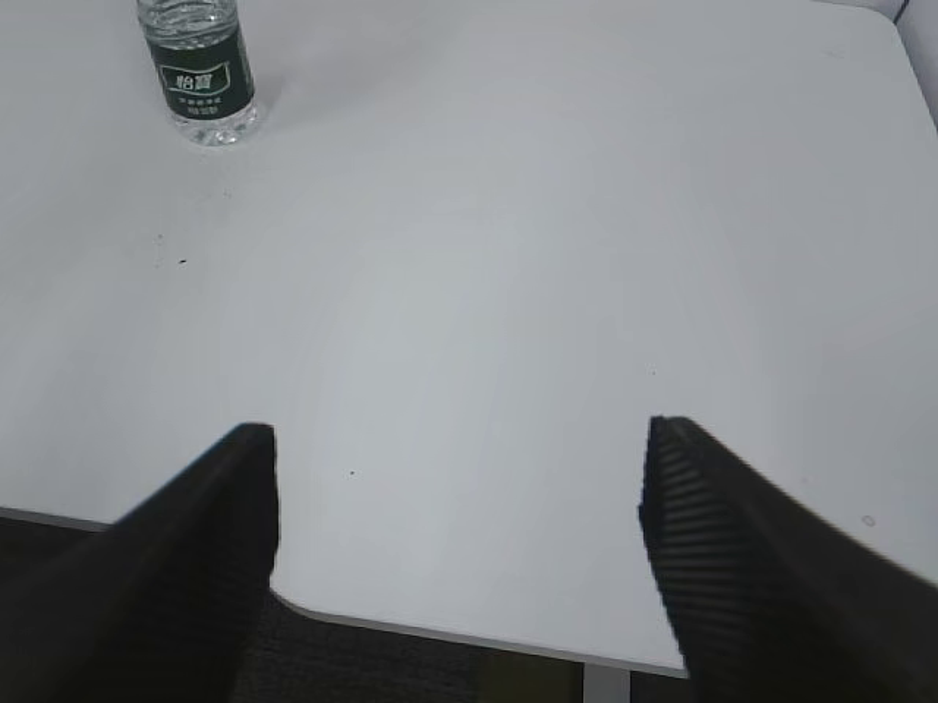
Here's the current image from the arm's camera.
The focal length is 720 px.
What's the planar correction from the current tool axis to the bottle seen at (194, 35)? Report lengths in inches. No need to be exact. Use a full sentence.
The in-plane displacement from the gripper axis to the bottle seen at (194, 35) amounts to 6 inches to the left and 2 inches up.
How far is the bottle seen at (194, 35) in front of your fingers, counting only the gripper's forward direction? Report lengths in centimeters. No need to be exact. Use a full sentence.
Along the gripper's pointing direction, the bottle seen at (194, 35) lies ahead of the fingertips by 37 centimeters.
